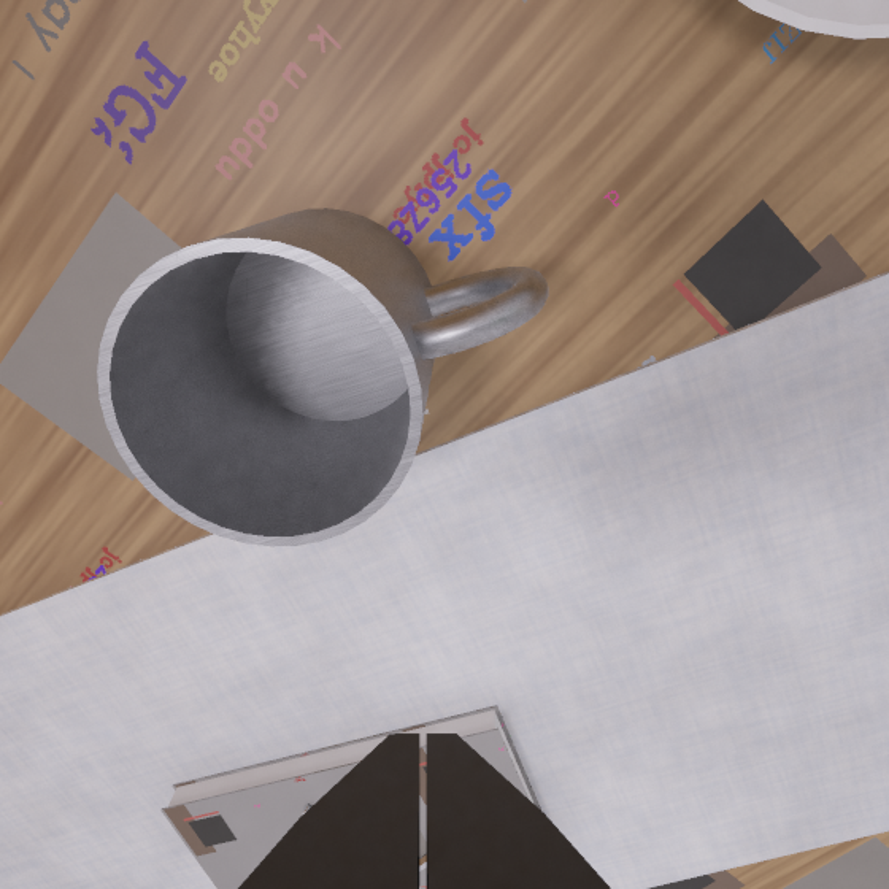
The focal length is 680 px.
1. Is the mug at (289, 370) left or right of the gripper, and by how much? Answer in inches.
left by 2.0 inches
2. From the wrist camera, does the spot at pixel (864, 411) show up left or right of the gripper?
right
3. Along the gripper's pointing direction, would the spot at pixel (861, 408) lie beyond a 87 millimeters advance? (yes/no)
yes
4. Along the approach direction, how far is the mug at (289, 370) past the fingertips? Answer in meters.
0.144 meters
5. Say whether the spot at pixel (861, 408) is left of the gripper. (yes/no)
no
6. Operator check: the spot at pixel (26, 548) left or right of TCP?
left
